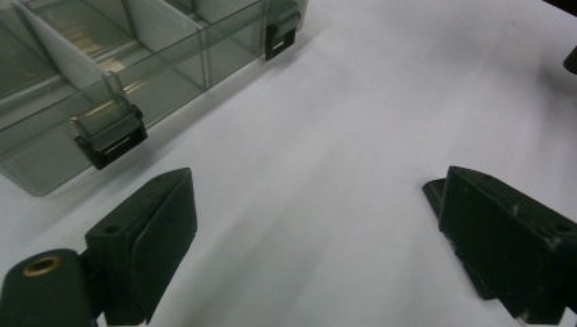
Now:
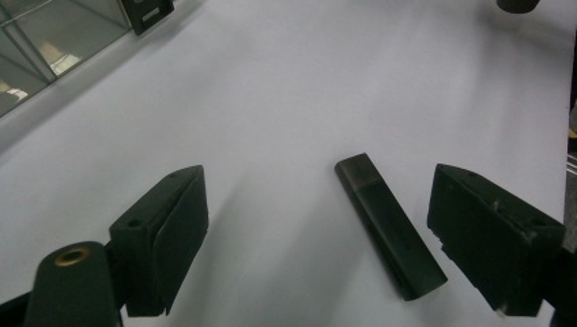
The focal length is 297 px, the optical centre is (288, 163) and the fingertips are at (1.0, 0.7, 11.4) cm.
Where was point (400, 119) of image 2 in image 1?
[474, 154]
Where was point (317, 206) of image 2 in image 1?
[409, 215]
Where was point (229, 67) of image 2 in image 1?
[334, 94]
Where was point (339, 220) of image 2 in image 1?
[424, 229]
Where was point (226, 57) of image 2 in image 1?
[332, 86]
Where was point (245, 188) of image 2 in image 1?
[344, 196]
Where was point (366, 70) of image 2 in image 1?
[444, 110]
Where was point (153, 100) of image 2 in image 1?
[278, 113]
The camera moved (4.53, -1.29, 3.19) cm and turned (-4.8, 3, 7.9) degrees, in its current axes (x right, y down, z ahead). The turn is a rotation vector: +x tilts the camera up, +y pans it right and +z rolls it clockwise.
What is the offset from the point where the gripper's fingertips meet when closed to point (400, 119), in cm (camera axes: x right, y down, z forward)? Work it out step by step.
In image 1: (474, 154)
Lens distortion: small
Without the rotation = (474, 154) rotated by (4.8, -3, -7.9) degrees = (450, 106)
Parallax in x = 450 − 400 = 50 px
Pixels from centre = 450 − 288 = 162 px
Depth = (focal length × move right − pixels from centre × move ahead) ÷ parallax = (297 × 4.53 − 162 × 3.19) ÷ 50 = (1345.41 − 516.78) ÷ 50 = 828.63 ÷ 50 = 16.6 cm
Right of the camera = (x − centre x) × depth ÷ focal length = (400 − 288) × 16.6 ÷ 297 = 6.3 cm
Down from the camera = (y − centre y) × depth ÷ focal length = (119 − 163) × 16.6 ÷ 297 = -2.5 cm
Offset = (right, down, depth) − fingertips = (6.3, -2.5, 16.6) − (1.0, 0.7, 11.4) = (5.3, -3.2, 5.2) cm
Between the fingers? no
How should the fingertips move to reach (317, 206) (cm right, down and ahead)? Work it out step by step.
In image 1: (409, 215)
Lens distortion: small
Without the rotation = (409, 215) rotated by (4.8, -3, -7.9) degrees = (394, 173)
Parallax in x = 394 − 317 = 77 px
Pixels from centre = 394 − 288 = 106 px
Depth = (focal length × move right − pixels from centre × move ahead) ÷ parallax = (297 × 4.53 − 106 × 3.19) ÷ 77 = (1345.41 − 338.14) ÷ 77 = 1007.27 ÷ 77 = 13.1 cm
Right of the camera = (x − centre x) × depth ÷ focal length = (317 − 288) × 13.1 ÷ 297 = 1.3 cm
Down from the camera = (y − centre y) × depth ÷ focal length = (206 − 163) × 13.1 ÷ 297 = 1.9 cm
Offset = (right, down, depth) − fingertips = (1.3, 1.9, 13.1) − (1.0, 0.7, 11.4) = (0.3, 1.2, 1.7) cm
Between the fingers? maybe
